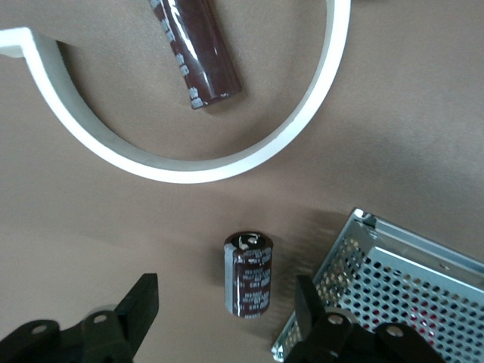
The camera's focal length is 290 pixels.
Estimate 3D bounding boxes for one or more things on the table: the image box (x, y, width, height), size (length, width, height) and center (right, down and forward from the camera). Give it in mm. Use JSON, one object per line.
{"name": "brown cylindrical capacitor", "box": [224, 232, 49, 86], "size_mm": [46, 28, 27], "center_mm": [4, 58, 187]}

